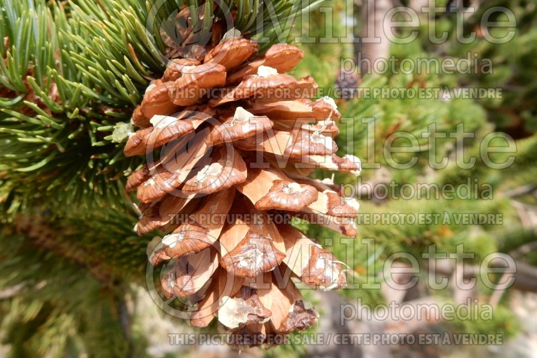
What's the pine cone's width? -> 5.8cm
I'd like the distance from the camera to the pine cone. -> 11.9cm
